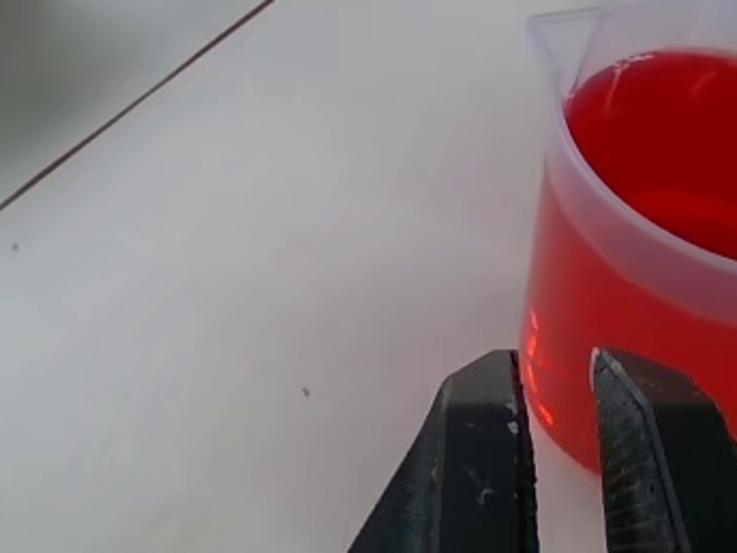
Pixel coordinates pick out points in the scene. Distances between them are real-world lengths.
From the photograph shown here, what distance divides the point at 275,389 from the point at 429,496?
0.583 feet

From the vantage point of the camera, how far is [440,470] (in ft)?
0.231

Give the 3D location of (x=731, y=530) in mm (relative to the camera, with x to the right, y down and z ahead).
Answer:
(28, 20, 62)

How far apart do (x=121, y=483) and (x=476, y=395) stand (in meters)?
0.173

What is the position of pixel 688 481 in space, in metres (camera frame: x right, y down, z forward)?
(0.026, 0.017, 0.066)

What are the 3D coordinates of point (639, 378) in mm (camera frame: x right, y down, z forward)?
(27, 10, 82)

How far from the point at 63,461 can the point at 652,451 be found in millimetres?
198

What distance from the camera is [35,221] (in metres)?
0.284

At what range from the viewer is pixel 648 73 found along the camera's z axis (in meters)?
0.184

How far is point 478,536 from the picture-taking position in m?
0.063

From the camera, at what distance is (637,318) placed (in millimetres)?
158

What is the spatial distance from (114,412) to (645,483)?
0.647 feet

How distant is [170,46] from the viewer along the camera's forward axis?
335 mm

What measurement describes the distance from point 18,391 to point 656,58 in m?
0.191

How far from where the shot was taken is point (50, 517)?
0.738 ft

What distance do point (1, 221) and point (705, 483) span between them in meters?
0.263

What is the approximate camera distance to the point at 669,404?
7.5 cm

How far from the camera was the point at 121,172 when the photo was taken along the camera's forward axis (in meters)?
0.296
